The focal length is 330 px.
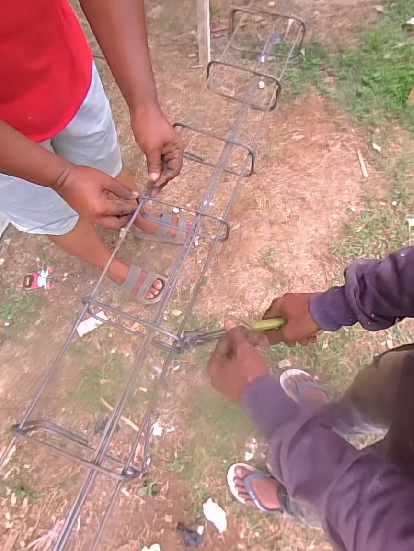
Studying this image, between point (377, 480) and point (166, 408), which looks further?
point (166, 408)

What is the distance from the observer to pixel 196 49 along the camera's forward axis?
71.59 inches

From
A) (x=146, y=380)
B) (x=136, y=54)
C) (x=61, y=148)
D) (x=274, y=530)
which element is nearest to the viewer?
(x=136, y=54)

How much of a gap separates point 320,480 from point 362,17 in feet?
7.421

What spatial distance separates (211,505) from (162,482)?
172mm

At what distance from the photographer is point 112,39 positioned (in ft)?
1.706

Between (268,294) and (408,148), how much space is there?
98.0 centimetres

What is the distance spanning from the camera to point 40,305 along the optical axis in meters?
1.313

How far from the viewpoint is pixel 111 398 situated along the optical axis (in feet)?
3.873

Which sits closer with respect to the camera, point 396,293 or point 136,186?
point 396,293

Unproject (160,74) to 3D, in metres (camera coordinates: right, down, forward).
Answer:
(-0.251, -1.092, 1.780)

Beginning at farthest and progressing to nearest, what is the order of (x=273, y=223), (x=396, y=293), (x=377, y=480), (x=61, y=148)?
(x=273, y=223)
(x=61, y=148)
(x=396, y=293)
(x=377, y=480)

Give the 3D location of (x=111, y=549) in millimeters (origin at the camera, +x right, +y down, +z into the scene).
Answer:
(-291, 841, 1003)

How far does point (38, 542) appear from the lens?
1.021 metres

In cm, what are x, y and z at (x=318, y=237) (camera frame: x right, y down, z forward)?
(45.4, -15.3, 133.1)

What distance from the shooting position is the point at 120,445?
1.122m

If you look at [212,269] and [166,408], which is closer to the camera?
[166,408]

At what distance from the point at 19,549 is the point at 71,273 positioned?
36.98 inches

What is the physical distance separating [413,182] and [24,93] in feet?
4.930

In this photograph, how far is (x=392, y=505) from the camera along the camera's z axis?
0.881 feet

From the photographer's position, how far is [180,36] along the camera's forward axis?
187.4cm

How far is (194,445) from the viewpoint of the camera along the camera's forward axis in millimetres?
1097

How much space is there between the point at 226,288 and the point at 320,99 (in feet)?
3.469
